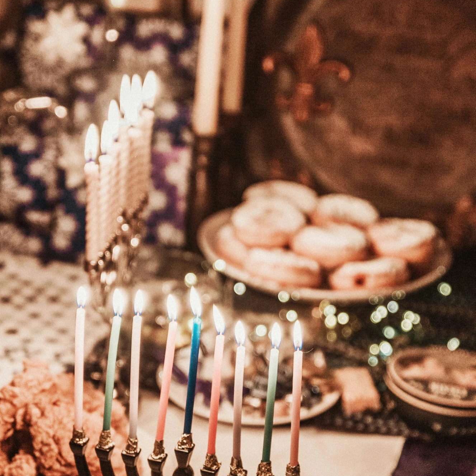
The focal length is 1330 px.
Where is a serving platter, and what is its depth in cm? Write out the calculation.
Pixel: (313, 294)
Endpoints: (204, 256), (435, 281)
Apparent span = sqrt((435 - 204)^2 + (281 - 256)^2) = 232 px
True span: about 24.7 cm
Depth = focal length * true span / apparent span = 1330 * 24.7 / 232 = 141.6 cm
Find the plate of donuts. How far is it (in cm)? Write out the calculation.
Pixel: (321, 246)
Endpoints: (199, 231), (450, 261)
Apparent span = sqrt((450 - 199)^2 + (261 - 231)^2) = 253 px
True span: about 27.5 cm
Depth = focal length * true span / apparent span = 1330 * 27.5 / 253 = 144.6 cm
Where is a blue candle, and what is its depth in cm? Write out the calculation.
Pixel: (192, 362)
Endpoints: (189, 432), (194, 287)
Apparent span = sqrt((194 - 189)^2 + (432 - 287)^2) = 145 px
True span: about 10.8 cm
Depth = focal length * true span / apparent span = 1330 * 10.8 / 145 = 99.1 cm
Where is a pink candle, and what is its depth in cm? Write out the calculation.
Pixel: (216, 379)
Endpoints: (211, 453), (215, 305)
Apparent span = sqrt((215 - 211)^2 + (453 - 305)^2) = 148 px
True span: about 11.0 cm
Depth = focal length * true span / apparent span = 1330 * 11.0 / 148 = 98.9 cm
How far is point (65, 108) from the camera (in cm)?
159.6
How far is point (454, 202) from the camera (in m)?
1.587
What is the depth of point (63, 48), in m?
1.632
